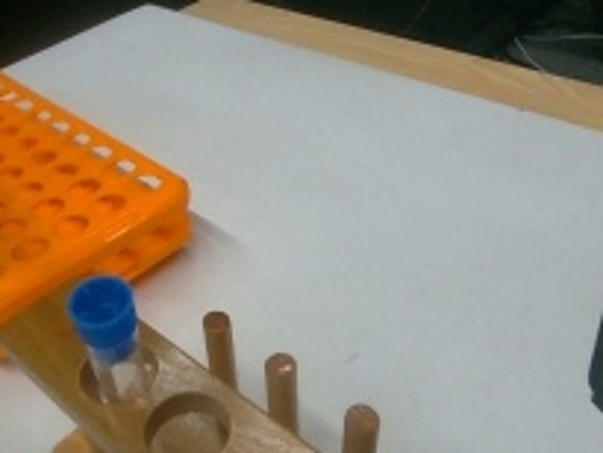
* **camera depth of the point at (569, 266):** 334 millimetres
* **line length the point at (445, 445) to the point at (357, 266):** 107 millimetres
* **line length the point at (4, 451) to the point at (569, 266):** 277 millimetres
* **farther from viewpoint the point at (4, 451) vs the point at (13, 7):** the point at (13, 7)
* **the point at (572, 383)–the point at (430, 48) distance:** 364 millimetres
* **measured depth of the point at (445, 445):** 257 millimetres
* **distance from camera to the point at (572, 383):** 280 millimetres
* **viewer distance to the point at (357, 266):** 338 millimetres
